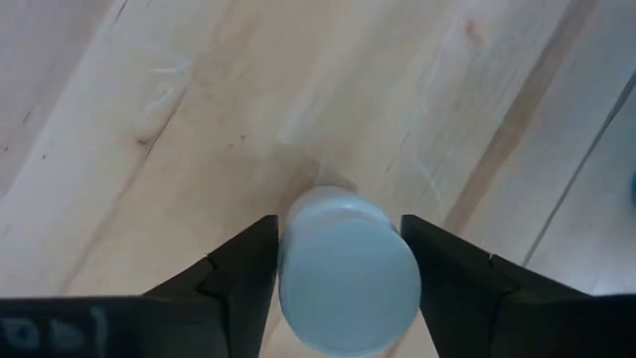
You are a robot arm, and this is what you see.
The image puts pixel 459,309 at a depth of 0.073 metres.
Pixel 61,240 is at a depth of 0.143 metres.
Comparing pixel 582,182 with pixel 397,322, the nearer to the camera is pixel 397,322.
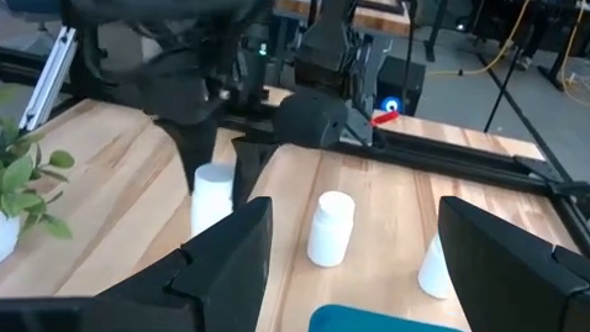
The image puts pixel 583,52 at a depth of 4.368 metres.
Pixel 583,210 is at a depth of 0.551 metres.
Comparing pixel 300,3 with pixel 438,312, the nearer to the camera is pixel 438,312.
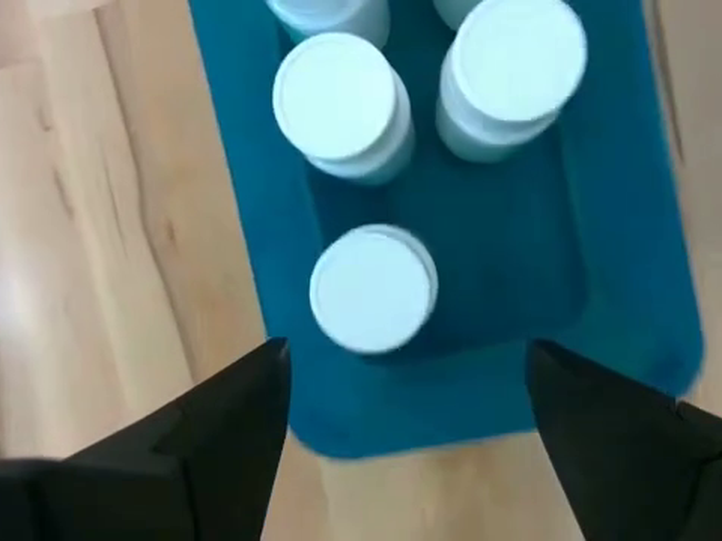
The image puts pixel 269,392 at a depth of 0.088 metres.
Pixel 45,229 is at a depth of 0.231 metres.
Comparing pixel 507,394 with pixel 351,504, the nearer to the camera is pixel 507,394.
